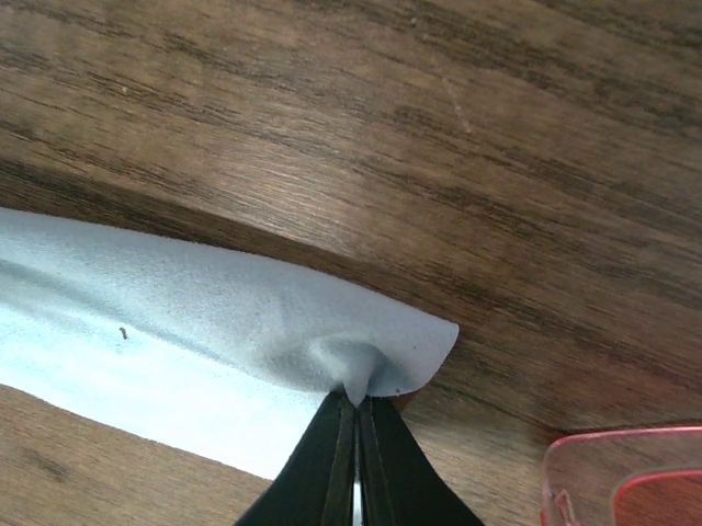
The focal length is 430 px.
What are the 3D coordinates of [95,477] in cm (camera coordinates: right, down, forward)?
(-8.0, 6.8, 13.4)

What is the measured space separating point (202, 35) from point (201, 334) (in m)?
0.058

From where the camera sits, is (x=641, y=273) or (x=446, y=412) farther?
(x=446, y=412)

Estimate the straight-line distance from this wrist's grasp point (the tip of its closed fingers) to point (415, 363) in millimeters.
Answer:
22

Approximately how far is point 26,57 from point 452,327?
0.094 metres

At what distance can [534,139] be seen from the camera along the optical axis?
0.215 feet

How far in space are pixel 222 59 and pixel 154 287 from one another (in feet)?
0.154

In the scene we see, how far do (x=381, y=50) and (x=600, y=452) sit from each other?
0.285ft

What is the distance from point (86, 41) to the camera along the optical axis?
0.075 meters

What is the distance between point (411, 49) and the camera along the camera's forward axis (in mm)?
64

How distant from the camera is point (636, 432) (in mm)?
82

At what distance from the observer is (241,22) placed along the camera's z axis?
0.068m

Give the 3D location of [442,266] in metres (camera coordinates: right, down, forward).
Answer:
(0.017, 0.001, 0.078)

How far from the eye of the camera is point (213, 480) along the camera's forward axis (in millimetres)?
121

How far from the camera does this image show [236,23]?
0.223ft

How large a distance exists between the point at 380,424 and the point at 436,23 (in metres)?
0.066

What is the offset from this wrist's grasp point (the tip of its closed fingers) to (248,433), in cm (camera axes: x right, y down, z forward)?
(-2.7, 0.8, 1.1)

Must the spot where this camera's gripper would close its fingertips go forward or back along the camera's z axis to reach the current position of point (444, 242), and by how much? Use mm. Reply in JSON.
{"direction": "back", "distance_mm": 19}

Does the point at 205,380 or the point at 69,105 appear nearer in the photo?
the point at 69,105

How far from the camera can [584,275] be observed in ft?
0.238

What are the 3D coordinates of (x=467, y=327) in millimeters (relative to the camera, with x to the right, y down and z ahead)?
(23, 12, 82)

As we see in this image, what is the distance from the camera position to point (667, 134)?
0.061m

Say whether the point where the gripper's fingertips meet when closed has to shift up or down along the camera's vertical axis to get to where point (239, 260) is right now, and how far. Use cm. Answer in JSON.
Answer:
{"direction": "up", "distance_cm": 3.5}

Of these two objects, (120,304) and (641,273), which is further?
(120,304)
